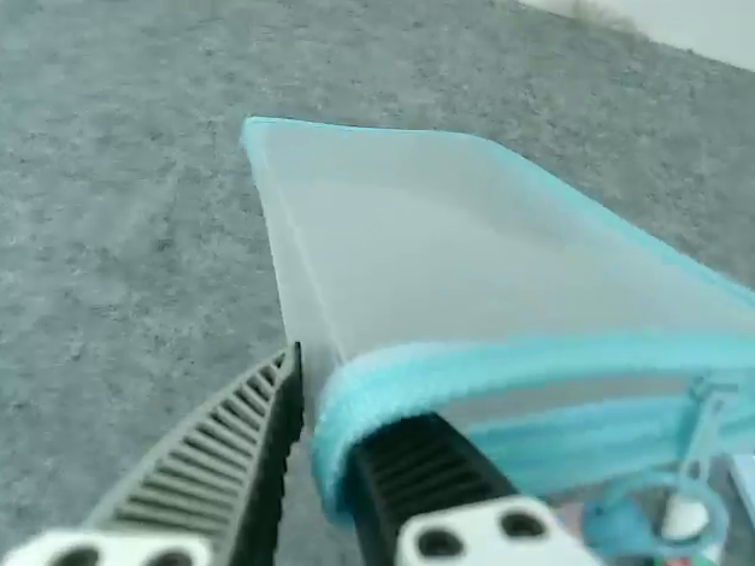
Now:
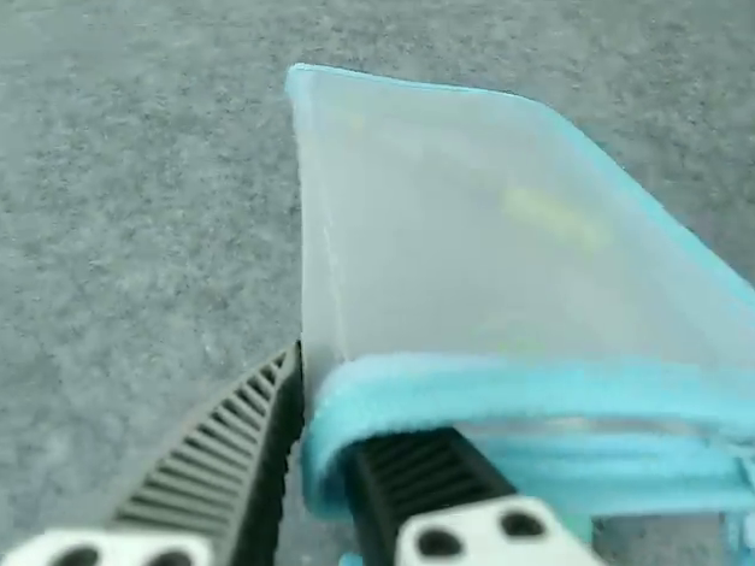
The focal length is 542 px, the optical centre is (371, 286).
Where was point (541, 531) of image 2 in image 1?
on the gripper
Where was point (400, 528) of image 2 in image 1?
on the gripper
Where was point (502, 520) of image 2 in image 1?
on the gripper
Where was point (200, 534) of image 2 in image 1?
on the gripper
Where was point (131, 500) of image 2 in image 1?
on the gripper
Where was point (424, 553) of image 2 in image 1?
on the gripper
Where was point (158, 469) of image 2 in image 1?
on the gripper
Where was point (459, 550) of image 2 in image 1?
on the gripper
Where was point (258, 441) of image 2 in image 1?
on the gripper
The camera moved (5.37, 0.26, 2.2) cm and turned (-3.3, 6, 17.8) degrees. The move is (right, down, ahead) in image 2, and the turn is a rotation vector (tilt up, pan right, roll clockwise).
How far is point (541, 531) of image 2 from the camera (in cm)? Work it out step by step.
Match in image 1: it moves with the camera, so can't triangulate
Estimated depth: about 7.7 cm
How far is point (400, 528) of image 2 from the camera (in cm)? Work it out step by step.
Match in image 1: it moves with the camera, so can't triangulate
Estimated depth: about 7.9 cm
